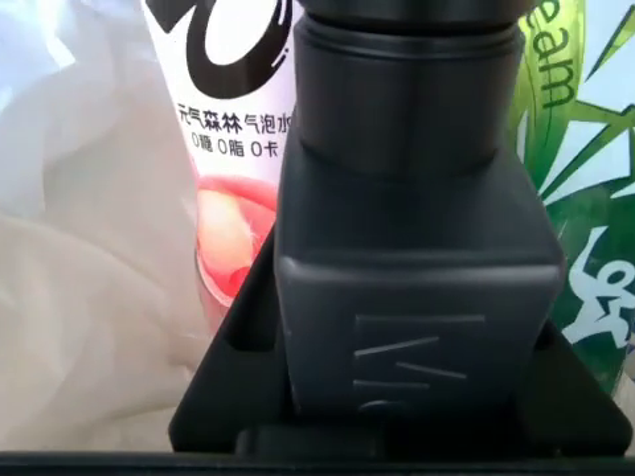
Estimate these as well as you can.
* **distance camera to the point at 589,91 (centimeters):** 8.5
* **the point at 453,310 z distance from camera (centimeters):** 5.4
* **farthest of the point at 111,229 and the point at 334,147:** point at 111,229
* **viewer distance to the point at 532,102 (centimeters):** 9.1
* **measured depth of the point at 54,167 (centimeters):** 13.2
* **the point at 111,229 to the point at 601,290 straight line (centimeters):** 15.5
